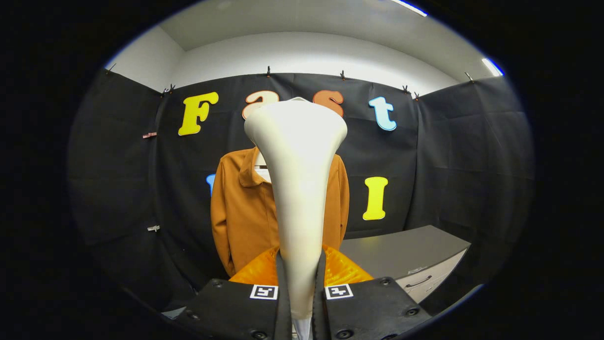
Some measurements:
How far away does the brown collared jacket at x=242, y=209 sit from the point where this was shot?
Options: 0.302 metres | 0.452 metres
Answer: 0.452 metres
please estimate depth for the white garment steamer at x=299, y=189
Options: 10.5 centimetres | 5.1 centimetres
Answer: 10.5 centimetres
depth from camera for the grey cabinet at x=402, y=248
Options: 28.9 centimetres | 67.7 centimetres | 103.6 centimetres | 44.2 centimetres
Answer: 44.2 centimetres
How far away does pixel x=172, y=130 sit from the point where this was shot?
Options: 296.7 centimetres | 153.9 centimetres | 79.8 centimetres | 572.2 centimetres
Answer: 79.8 centimetres
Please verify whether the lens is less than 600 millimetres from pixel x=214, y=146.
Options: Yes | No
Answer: No
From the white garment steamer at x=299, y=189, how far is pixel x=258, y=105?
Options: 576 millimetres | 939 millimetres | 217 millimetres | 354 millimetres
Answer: 939 millimetres
